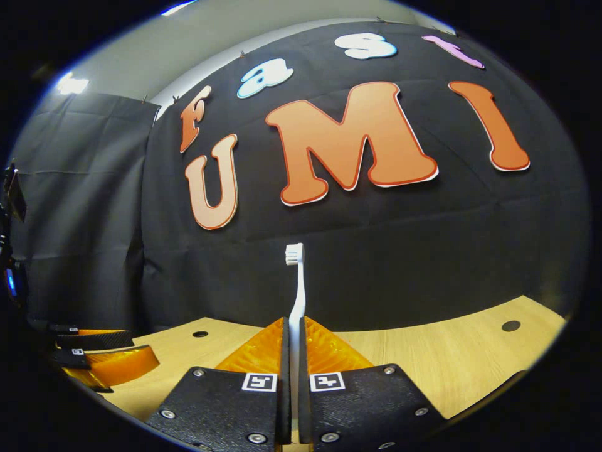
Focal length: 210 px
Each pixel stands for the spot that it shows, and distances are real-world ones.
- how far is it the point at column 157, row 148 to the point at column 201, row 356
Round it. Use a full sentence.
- The segment joining the point at column 157, row 148 and the point at column 201, row 356 has a length of 103 cm.
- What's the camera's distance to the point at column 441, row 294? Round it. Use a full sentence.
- The image puts the point at column 441, row 294 at a depth of 35 cm.
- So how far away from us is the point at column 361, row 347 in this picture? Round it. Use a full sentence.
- The z-distance from the camera to the point at column 361, row 347 is 36 cm.
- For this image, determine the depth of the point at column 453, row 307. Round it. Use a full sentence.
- Measured from the camera, the point at column 453, row 307 is 33 cm away.
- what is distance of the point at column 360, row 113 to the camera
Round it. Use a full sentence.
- The point at column 360, row 113 is at a depth of 39 cm.
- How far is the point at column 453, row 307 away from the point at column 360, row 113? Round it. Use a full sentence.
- The point at column 453, row 307 and the point at column 360, row 113 are 55 cm apart.
